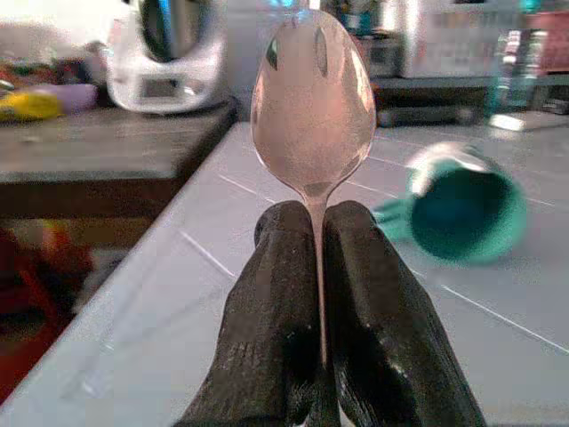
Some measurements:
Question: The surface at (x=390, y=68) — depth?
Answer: 808 mm

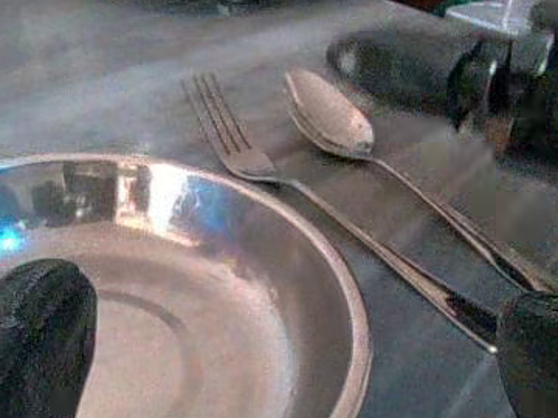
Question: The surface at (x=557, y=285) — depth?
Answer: 249 mm

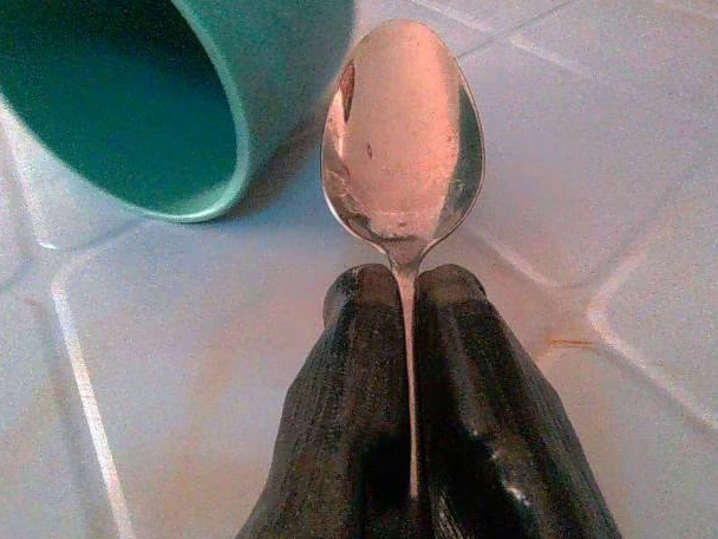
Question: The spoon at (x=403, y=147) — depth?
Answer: 115 mm

